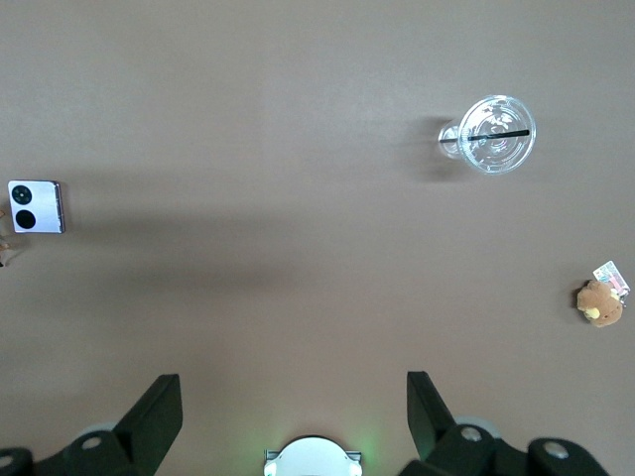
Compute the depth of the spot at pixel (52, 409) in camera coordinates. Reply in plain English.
Around 71.4 cm.

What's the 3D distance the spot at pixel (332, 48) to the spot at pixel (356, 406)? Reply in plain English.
About 62.1 cm, straight-line.

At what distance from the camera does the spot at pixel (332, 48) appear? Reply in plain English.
That's 58.3 cm.

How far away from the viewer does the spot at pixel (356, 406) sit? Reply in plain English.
71.7 cm or so.

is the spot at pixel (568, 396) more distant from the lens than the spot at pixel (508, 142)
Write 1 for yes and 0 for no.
1

